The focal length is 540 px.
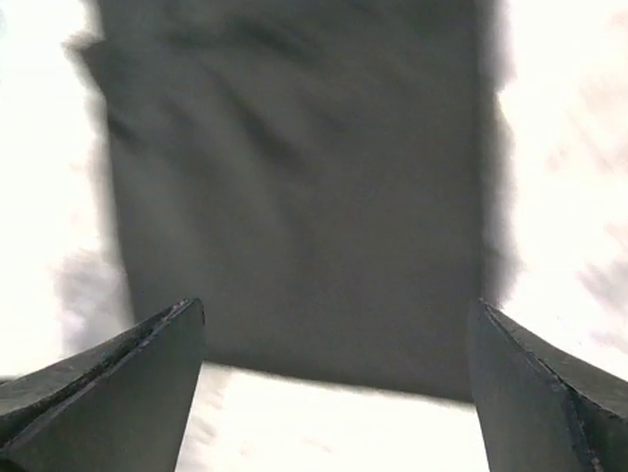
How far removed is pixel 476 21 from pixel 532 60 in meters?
0.028

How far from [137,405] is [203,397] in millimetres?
246

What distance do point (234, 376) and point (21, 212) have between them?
225 mm

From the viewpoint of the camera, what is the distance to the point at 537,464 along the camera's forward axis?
0.286 feet

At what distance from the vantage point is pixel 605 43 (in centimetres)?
18.9

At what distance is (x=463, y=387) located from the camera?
0.240m

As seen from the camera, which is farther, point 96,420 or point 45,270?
point 45,270

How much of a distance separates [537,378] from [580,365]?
1.1cm

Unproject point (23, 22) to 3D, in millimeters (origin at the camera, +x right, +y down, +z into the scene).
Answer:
(-198, -146, 383)

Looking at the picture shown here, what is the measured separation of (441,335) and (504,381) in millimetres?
138

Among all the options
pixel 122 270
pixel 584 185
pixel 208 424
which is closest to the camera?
pixel 584 185

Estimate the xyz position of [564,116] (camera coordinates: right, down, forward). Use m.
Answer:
(0.096, -0.046, 0.200)

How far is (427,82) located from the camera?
22.8 cm

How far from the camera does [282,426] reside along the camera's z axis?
305 millimetres

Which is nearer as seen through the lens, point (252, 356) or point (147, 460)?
point (147, 460)

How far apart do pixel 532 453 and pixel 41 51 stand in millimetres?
397

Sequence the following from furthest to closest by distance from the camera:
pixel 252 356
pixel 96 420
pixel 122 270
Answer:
pixel 122 270
pixel 252 356
pixel 96 420

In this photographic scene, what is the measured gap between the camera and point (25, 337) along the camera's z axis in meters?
0.447

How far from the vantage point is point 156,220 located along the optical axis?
0.338m

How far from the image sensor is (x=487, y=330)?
0.400 feet

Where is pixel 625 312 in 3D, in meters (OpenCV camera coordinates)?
(0.120, 0.029, 0.197)

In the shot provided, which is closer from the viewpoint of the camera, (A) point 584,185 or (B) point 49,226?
(A) point 584,185

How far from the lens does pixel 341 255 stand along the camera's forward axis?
0.872ft
